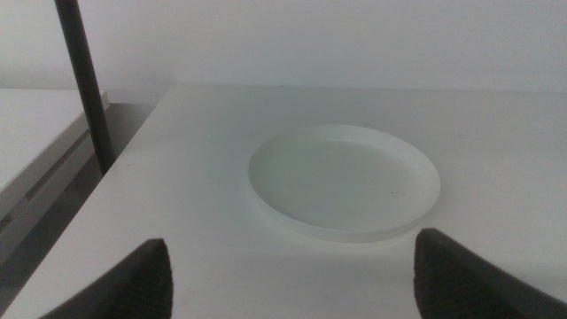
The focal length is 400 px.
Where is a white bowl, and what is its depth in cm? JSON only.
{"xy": [345, 180], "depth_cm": 40.6}
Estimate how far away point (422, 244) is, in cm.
11.1
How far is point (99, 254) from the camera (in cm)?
32.2
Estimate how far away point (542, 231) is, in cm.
34.3
